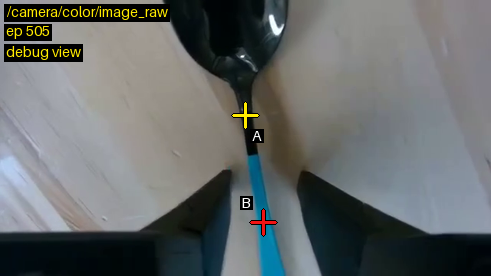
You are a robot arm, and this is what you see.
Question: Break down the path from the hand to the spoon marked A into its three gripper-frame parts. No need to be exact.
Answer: 1 centimetre left, 3 centimetres up, 1 centimetre back

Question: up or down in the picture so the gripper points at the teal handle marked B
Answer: Down

